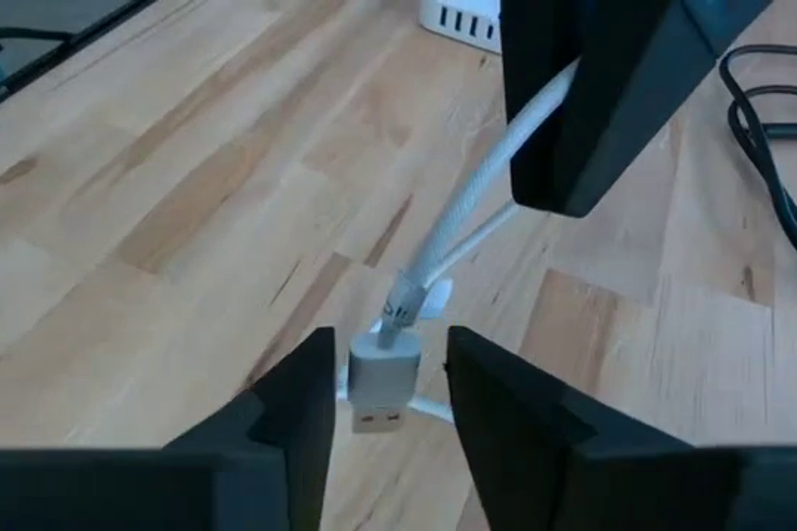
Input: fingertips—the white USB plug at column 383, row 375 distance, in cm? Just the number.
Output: 1.2
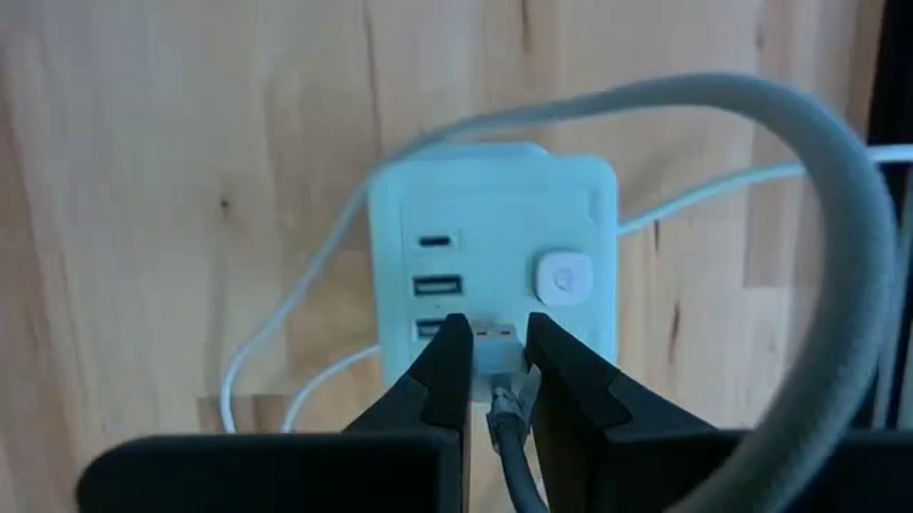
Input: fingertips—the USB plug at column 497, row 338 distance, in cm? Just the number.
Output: 0.6
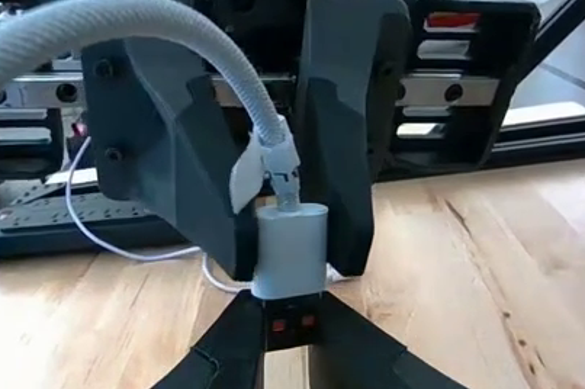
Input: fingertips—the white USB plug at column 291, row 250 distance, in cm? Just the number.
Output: 3.0
